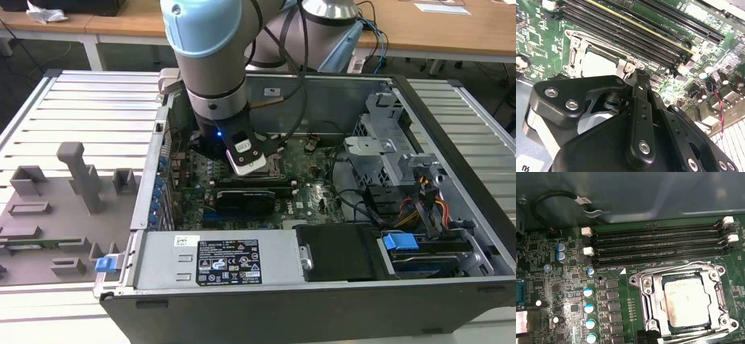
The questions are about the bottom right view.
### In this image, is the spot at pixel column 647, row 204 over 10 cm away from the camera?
Yes

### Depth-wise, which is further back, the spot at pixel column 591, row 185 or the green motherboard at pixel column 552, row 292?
The green motherboard at pixel column 552, row 292

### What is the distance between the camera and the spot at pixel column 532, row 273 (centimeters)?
18.9 cm

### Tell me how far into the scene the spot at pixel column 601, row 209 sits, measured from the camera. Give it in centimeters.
19.1 cm

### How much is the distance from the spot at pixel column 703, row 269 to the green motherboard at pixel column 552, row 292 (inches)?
6.0 in

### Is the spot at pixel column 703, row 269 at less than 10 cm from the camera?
No

